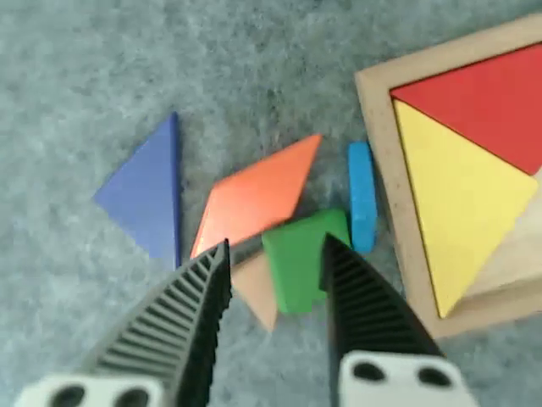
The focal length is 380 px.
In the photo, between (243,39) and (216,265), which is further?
(243,39)

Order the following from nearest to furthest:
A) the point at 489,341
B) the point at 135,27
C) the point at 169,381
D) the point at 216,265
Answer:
the point at 169,381 → the point at 216,265 → the point at 135,27 → the point at 489,341

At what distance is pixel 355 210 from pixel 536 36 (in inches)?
3.36

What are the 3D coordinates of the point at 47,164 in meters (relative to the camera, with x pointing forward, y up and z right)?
(0.147, 0.013, -0.081)

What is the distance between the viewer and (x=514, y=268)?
160 millimetres

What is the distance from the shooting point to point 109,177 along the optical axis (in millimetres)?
148

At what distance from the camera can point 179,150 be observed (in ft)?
0.477

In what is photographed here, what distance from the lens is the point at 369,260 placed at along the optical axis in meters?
0.159

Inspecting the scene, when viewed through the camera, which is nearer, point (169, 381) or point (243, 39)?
point (169, 381)

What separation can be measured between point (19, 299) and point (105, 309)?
36mm

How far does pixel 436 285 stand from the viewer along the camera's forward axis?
153 millimetres

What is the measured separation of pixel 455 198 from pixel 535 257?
0.050 metres

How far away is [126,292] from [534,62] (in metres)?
0.175

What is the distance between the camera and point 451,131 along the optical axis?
0.443 feet

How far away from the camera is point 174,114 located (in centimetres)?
14.0

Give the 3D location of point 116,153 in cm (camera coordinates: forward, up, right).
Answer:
(14.6, 1.7, -5.5)

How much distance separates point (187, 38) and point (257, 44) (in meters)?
0.025

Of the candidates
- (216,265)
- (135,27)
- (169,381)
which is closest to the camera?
(169,381)

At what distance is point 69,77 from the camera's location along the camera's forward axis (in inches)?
5.49

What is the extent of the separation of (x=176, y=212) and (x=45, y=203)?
0.170ft

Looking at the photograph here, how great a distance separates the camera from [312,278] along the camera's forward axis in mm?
144

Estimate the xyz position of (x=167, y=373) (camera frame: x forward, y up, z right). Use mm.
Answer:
(75, -34, -18)
